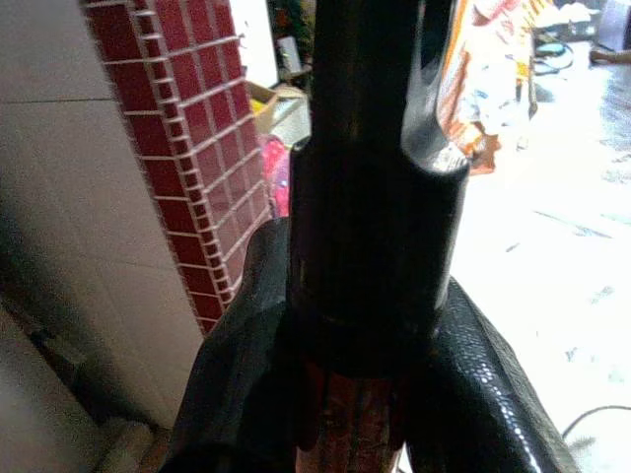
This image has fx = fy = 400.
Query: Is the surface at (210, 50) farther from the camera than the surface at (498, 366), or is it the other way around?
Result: The surface at (210, 50).
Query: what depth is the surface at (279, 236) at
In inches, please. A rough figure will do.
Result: 3 inches.
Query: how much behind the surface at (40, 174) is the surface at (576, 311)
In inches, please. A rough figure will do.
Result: 18 inches.
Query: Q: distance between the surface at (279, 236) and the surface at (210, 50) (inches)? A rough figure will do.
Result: 18 inches.
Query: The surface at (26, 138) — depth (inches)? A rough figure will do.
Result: 20 inches.
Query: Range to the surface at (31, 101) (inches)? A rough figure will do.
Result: 19 inches.
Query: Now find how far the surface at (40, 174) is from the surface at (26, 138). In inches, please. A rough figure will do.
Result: 2 inches.
